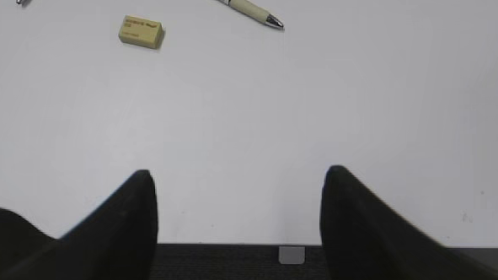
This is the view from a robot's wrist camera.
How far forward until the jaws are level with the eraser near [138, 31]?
0.253 m.
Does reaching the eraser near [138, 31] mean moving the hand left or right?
Left.
